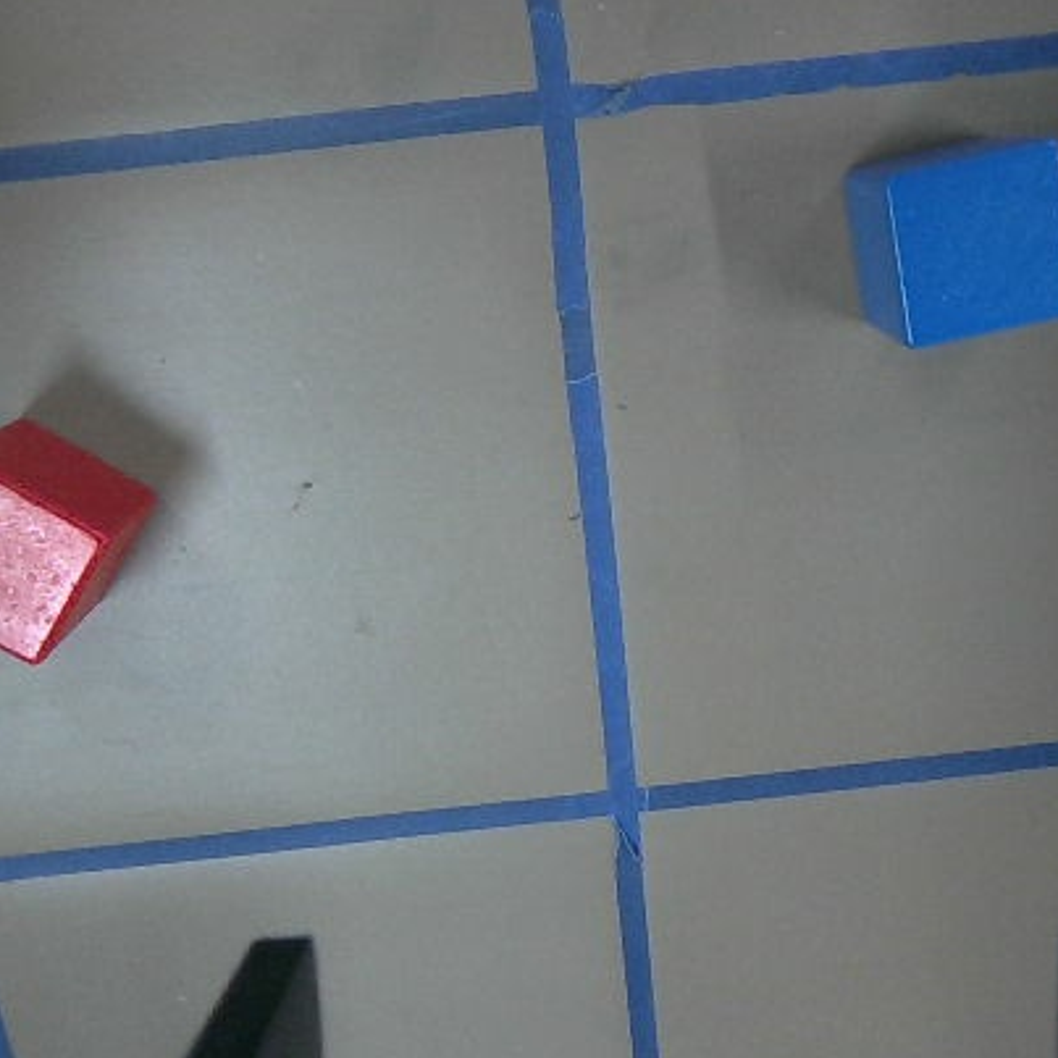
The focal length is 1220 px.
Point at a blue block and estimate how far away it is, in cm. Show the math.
Position in the image: (962, 227)
Edges: (950, 147), (977, 334)
Size in the image = √((977 - 950)² + (334 - 147)²) = 189 px
Actual size ≈ 5.2 cm
Distance = focal length · actual size / size in the image = 1220 · 5.2 / 189 = 33.6 cm
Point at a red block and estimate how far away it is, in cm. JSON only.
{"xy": [27, 523], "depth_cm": 35.5}
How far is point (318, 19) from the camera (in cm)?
36.1
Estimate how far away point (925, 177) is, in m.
0.33
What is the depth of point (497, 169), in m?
0.38
